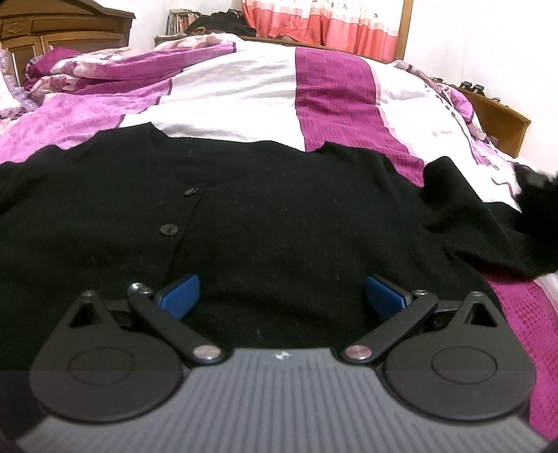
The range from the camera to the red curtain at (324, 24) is 81.5 inches.
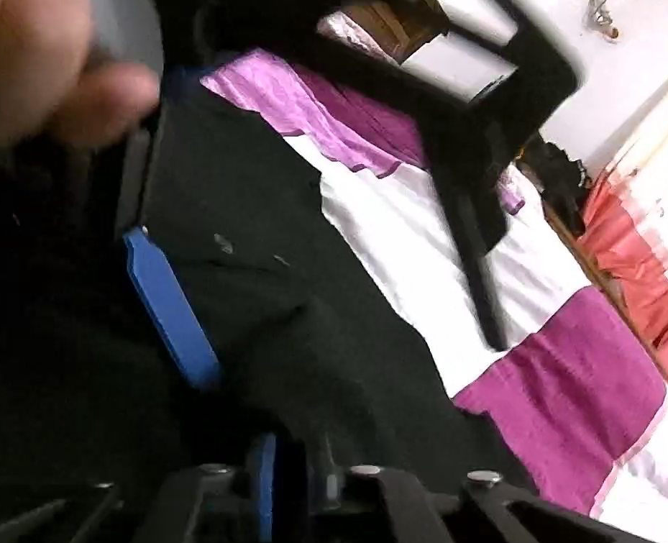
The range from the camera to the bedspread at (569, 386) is 22.6 inches.
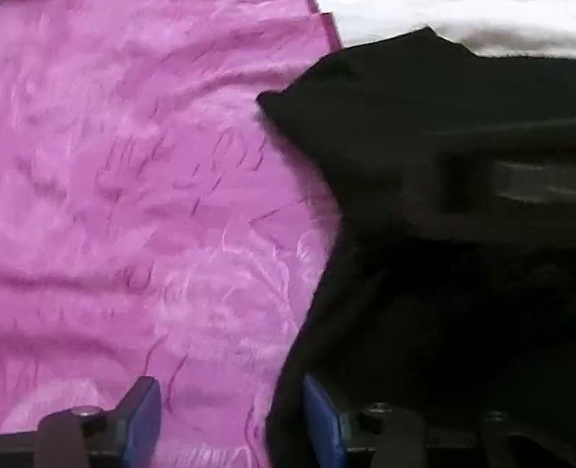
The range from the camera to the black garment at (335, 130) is 11.3 inches.
